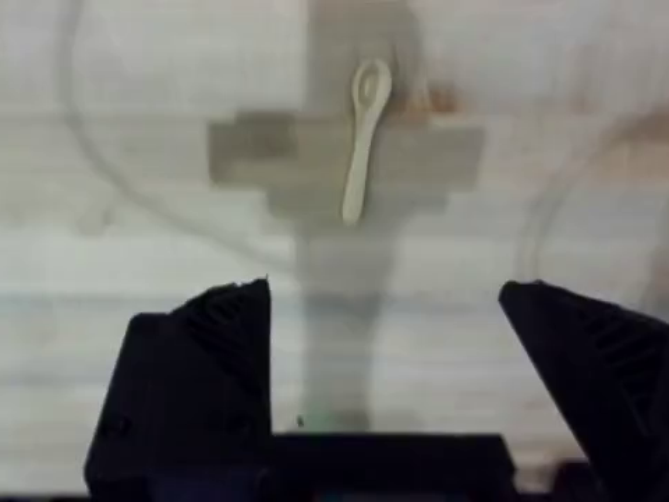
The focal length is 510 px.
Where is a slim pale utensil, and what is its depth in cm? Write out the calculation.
Location: (374, 81)
Endpoints: (360, 216), (373, 59)
Apparent span = sqrt((373 - 360)**2 + (216 - 59)**2) = 158 px
Real span ~ 10.7 cm
Depth = focal length * real span / apparent span = 510 * 10.7 / 158 = 34.5 cm
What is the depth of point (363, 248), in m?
0.389
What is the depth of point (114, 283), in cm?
40.3
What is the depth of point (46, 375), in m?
0.440
